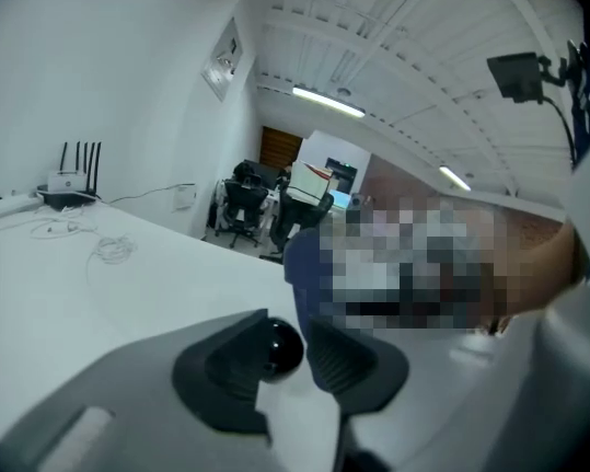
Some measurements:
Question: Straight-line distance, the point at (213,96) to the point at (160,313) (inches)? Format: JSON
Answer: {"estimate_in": 59.9}

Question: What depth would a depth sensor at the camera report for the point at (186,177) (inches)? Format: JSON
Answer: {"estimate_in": 43.1}

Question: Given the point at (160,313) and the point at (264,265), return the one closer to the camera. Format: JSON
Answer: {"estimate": "point at (160,313)"}

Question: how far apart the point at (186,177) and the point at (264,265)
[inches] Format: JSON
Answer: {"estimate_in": 44.2}

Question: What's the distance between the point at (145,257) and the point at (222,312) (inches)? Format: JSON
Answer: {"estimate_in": 9.0}

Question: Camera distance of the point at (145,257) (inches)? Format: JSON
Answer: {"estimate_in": 11.3}

